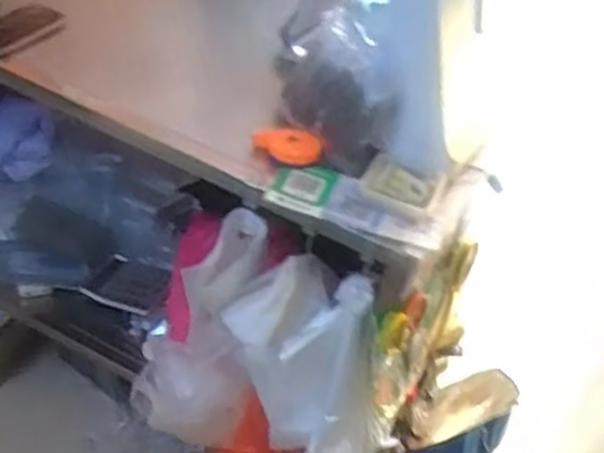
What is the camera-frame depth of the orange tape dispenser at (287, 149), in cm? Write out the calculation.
Edge pixels: (252, 147), (323, 147)
Real span across the view ≈ 10.2 cm
Apparent span = 323 - 252 = 71 px
Focal length ≈ 790 px
Distance from the camera = focal length · real span / apparent span = 790 · 10.2 / 71 = 113.5 cm
